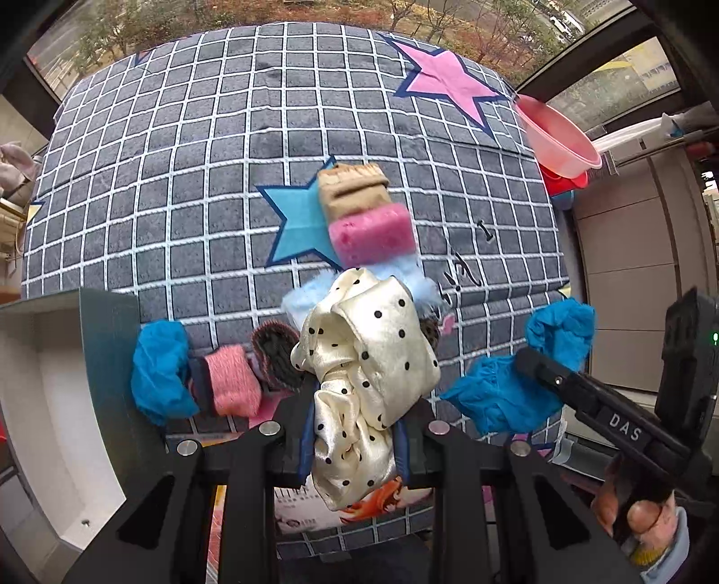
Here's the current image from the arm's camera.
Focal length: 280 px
How far away does the bed located at 180,157 sit from the point where this was shot in cm?

~23.6 centimeters

what is distance between the bed located at 180,157 and pixel 543,280
Use cm.

~55.0 centimeters

the dotted cloth located at 360,360 or pixel 493,291 nearer to camera

The dotted cloth located at 360,360

Pixel 349,155 — depth in cm?

~32.0 centimeters

Which is closer to where the photo was taken from, pixel 177,116 or pixel 543,280?

Pixel 177,116

